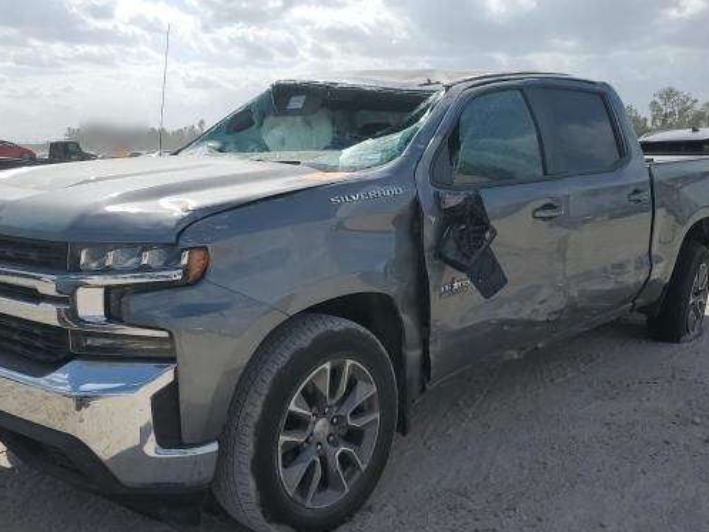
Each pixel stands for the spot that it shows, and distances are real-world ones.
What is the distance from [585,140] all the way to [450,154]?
1.40m

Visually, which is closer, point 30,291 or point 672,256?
point 30,291

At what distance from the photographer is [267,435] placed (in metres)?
2.73

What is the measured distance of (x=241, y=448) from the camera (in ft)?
8.81

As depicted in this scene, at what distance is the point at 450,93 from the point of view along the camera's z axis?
12.3ft

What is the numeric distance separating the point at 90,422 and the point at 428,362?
159 cm

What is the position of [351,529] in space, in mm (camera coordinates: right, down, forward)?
(-12, 1098, 3128)

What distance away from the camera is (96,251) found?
2489 mm

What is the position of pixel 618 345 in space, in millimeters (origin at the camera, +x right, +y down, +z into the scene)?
(2008, 609, 5815)

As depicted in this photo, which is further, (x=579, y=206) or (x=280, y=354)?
(x=579, y=206)

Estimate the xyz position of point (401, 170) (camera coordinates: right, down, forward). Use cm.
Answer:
(20, -41, 331)

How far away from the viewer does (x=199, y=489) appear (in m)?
2.61

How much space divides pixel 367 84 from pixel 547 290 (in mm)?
1454

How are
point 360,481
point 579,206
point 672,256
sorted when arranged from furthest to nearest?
1. point 672,256
2. point 579,206
3. point 360,481

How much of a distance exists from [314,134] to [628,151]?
214 cm

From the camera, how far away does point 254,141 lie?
13.8 ft

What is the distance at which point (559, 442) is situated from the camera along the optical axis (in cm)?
402

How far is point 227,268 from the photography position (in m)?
2.59

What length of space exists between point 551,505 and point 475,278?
1.06m

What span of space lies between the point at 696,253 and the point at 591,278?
1686mm

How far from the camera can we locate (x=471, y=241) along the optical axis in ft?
11.4

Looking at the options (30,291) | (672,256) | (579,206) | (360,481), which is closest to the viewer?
(30,291)

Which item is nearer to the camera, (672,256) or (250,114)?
(250,114)
